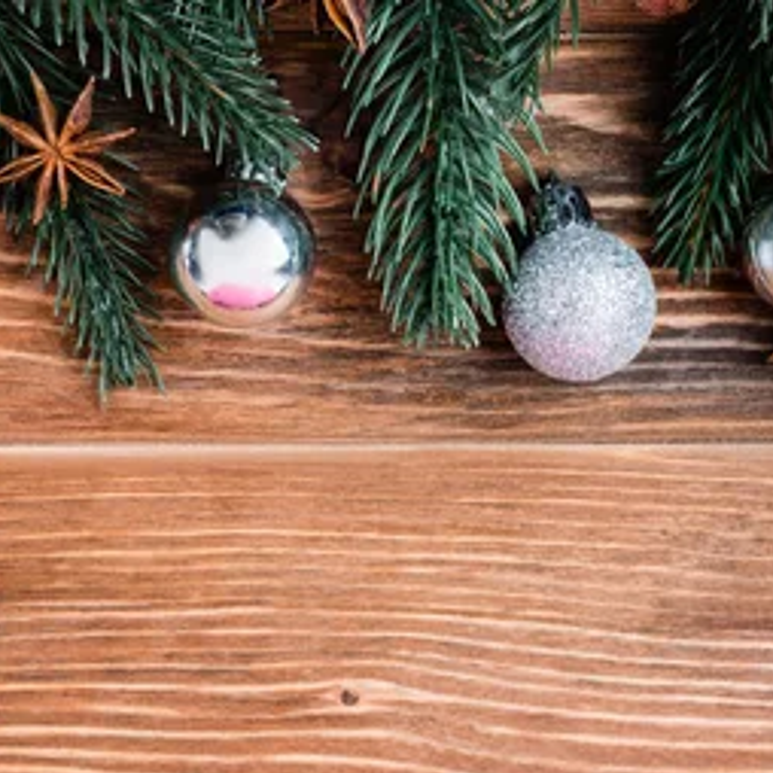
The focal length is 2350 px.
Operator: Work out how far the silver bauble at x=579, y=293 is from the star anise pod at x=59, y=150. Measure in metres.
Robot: Roughly 0.104 metres
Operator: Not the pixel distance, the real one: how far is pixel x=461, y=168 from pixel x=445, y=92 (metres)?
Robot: Roughly 0.014 metres
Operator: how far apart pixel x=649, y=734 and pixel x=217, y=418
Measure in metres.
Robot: Roughly 0.111 metres
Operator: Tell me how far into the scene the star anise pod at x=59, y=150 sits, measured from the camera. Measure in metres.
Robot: Roughly 0.451 metres
